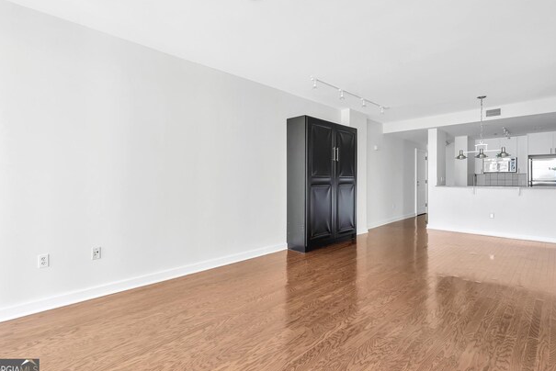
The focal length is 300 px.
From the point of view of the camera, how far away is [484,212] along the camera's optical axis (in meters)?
6.08

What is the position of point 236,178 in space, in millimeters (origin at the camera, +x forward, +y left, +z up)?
(4059, 571, 98)

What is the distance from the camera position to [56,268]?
263 centimetres

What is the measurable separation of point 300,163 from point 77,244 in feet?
9.98

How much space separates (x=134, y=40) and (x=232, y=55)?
1.03 meters

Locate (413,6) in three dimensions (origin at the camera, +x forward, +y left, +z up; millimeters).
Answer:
(2414, -1105, 1465)

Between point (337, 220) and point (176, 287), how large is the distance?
10.0ft

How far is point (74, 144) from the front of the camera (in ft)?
8.91

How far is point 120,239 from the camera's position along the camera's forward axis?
302cm

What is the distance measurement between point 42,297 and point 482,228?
7164mm

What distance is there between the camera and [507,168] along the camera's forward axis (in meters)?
7.87

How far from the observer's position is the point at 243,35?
9.59 feet

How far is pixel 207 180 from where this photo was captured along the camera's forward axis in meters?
3.71

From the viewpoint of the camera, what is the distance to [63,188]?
2658 millimetres

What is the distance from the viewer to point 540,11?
2483 millimetres

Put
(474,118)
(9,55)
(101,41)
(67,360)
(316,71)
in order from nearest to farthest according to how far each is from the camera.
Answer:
(67,360) < (9,55) < (101,41) < (316,71) < (474,118)

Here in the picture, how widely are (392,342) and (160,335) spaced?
65.9 inches

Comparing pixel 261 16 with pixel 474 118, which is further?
pixel 474 118

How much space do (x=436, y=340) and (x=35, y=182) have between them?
341 centimetres

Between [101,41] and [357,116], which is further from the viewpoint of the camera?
[357,116]

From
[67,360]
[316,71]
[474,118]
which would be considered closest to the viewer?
[67,360]

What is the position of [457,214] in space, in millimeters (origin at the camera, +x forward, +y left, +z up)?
(6454, -3883, -623)

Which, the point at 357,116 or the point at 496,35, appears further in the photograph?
the point at 357,116
